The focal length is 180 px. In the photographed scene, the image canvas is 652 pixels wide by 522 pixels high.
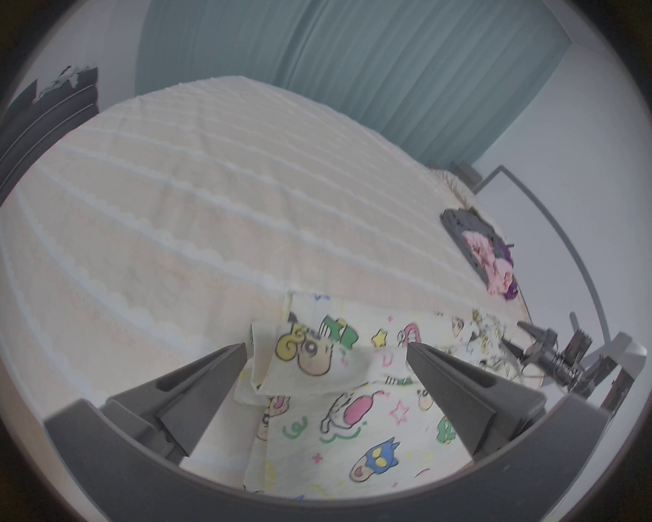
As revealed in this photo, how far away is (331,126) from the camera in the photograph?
576 mm

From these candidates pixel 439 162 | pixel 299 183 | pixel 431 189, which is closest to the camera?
pixel 299 183

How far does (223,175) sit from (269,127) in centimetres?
25.2

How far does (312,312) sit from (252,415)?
0.100 meters

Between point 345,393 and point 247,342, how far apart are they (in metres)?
0.092

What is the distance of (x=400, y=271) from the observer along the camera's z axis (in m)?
0.268

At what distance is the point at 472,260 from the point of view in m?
0.463

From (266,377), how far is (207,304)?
7.7 cm

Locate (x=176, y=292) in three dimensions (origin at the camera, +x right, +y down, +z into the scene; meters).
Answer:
(-0.127, 0.027, 0.122)

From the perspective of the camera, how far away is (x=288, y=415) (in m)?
0.103

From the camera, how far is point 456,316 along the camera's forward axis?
276mm

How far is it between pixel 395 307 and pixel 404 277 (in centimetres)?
6.4

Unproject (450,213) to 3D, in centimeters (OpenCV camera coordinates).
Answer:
(45.3, -17.0, 54.5)

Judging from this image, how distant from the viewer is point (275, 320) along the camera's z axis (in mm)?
147

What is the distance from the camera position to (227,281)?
0.149 meters

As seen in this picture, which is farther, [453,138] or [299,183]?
[453,138]

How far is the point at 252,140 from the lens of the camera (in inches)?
11.62

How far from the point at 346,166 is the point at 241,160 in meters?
0.249

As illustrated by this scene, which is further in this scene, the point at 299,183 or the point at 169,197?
the point at 299,183

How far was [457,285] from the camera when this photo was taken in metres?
0.343

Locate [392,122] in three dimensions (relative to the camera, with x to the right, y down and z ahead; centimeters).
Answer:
(52.4, -107.7, 110.8)

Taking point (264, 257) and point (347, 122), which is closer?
point (264, 257)

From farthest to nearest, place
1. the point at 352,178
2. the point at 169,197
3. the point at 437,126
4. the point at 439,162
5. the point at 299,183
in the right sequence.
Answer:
the point at 439,162, the point at 437,126, the point at 352,178, the point at 299,183, the point at 169,197
